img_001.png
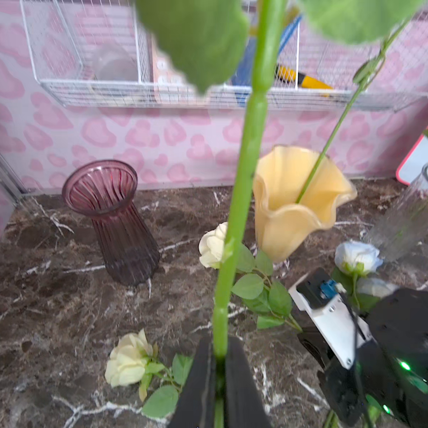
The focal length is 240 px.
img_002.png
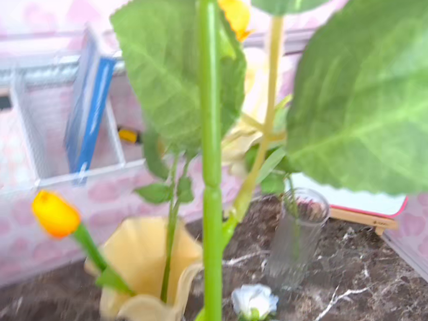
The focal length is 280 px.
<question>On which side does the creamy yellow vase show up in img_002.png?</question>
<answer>left</answer>
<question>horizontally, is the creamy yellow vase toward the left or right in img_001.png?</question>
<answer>right</answer>
